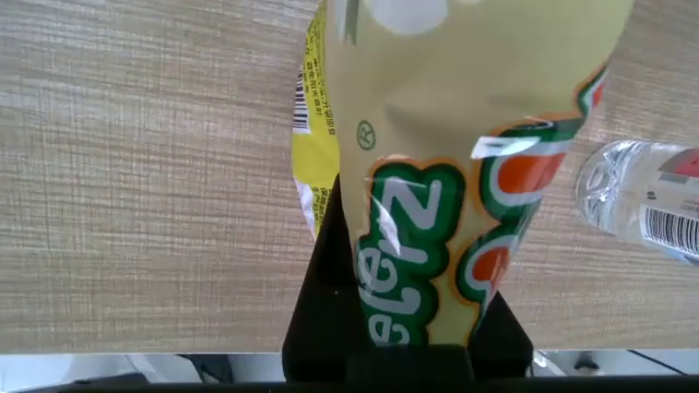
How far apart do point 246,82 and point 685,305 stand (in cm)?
35.1

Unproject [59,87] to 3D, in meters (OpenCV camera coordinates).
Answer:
(-0.127, -0.047, 0.157)

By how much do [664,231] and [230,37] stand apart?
0.760ft

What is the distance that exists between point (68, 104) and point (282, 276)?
0.130 m

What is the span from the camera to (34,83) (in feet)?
0.507

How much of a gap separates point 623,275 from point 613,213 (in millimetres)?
76

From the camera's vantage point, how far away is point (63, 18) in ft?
0.491

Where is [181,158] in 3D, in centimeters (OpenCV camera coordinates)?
(-8.1, -1.8, 17.4)

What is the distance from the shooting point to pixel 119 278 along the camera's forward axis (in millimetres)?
180

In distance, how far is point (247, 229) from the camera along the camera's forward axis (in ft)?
0.618

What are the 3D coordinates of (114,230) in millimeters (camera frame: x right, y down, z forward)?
(-115, 18, 175)

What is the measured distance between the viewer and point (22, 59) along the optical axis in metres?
0.152

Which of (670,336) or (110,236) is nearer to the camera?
(110,236)

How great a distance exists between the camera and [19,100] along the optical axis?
15.5 centimetres

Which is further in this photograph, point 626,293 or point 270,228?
point 626,293

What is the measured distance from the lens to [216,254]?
188 mm

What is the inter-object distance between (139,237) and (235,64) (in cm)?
9.8

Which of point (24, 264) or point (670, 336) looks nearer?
point (24, 264)

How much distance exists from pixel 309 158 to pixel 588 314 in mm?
243

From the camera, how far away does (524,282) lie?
0.234 m

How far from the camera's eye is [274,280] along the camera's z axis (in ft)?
0.650
